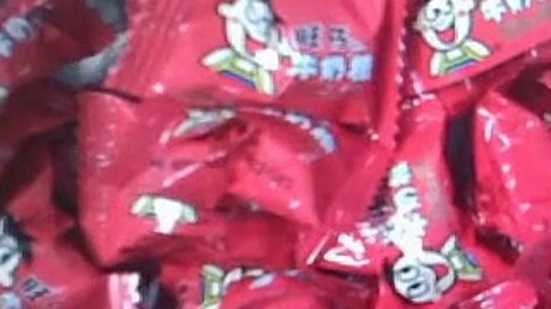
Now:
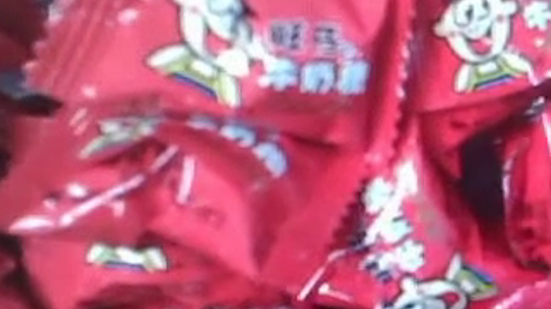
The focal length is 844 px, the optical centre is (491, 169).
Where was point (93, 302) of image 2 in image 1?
[135, 254]
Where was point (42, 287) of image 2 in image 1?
[92, 239]
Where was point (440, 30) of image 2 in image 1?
[416, 25]
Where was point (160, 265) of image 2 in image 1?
[192, 219]
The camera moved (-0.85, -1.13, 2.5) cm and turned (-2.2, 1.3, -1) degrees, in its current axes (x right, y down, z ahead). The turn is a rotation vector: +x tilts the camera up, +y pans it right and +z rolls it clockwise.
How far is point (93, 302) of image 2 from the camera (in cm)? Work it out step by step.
Match in image 1: (135, 254)
Lens distortion: small
With the camera's turn undone = (135, 254) rotated by (2.2, -1.3, 1) degrees = (112, 216)
Shift in y = 216 - 302 = -86 px
Pixels from centre = 216 - 169 = 47 px
Depth = (focal length × move down - pixels from centre × move ahead) / shift = (844 × (-1.13) - 47 × 2.5) / (-86) = (-953.72 - 117.5) / (-86) = -1071.22 / (-86) = 12.5 cm
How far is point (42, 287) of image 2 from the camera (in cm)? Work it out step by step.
Match in image 1: (92, 239)
Lens distortion: small
With the camera's turn undone = (92, 239) rotated by (2.2, -1.3, 1) degrees = (68, 200)
Shift in y = 200 - 287 = -87 px
Pixels from centre = 200 - 169 = 31 px
Depth = (focal length × move down - pixels from centre × move ahead) / shift = (844 × (-1.13) - 31 × 2.5) / (-87) = (-953.72 - 77.5) / (-87) = -1031.22 / (-87) = 11.9 cm
